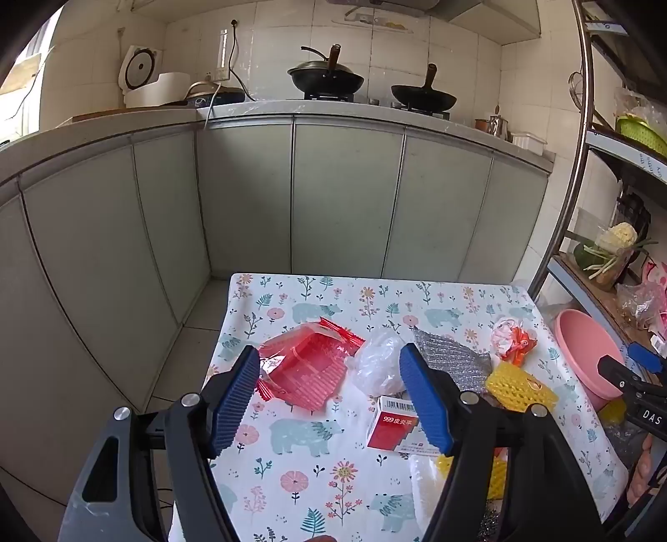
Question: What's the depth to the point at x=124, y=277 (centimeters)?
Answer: Roughly 50.2 cm from the viewpoint.

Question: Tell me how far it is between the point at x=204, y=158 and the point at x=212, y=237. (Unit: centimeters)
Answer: It's about 34.1 cm.

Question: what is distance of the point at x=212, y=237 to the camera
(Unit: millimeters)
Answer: I'd estimate 1011 mm.

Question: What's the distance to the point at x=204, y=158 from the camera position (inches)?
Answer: That's 32.0 in.

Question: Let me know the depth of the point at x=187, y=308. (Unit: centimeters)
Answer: It's 90.1 cm away.

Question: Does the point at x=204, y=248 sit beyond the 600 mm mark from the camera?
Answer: yes

